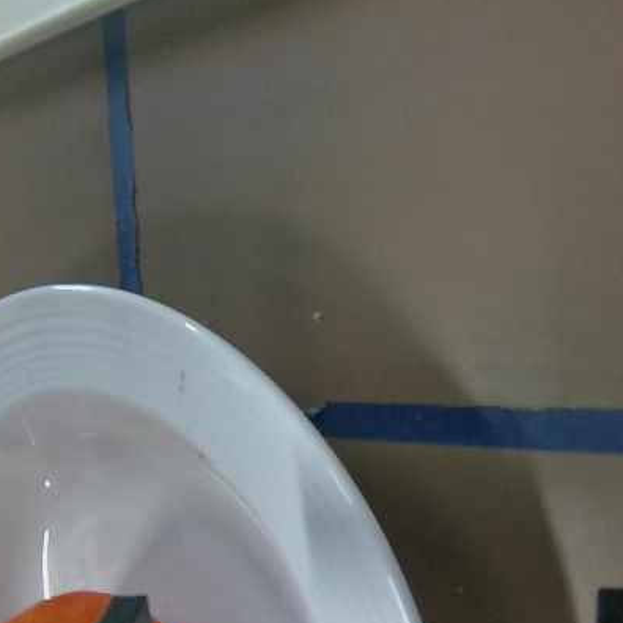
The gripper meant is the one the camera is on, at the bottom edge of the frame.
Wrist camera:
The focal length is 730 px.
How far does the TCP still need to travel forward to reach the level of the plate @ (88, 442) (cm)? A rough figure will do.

6 cm

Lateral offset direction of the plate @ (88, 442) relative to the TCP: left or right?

left

